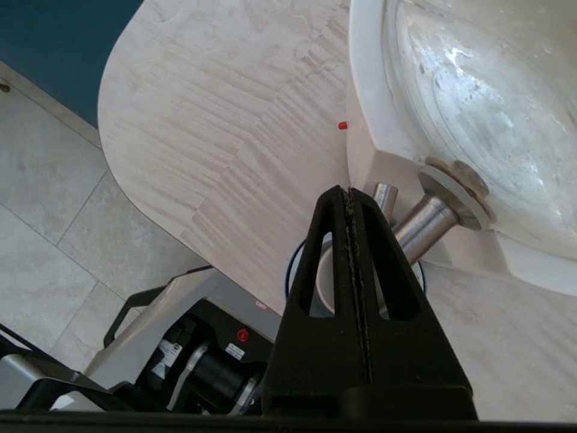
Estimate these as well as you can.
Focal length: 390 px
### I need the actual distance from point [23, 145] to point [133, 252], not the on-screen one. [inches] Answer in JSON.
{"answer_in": 23.0}

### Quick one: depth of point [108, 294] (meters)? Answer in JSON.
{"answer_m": 1.308}

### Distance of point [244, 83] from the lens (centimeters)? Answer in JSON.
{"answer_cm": 40.4}

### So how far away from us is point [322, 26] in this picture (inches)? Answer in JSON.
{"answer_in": 15.6}

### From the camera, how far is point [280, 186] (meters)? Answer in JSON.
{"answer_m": 0.392}

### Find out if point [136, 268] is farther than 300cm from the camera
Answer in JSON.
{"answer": false}

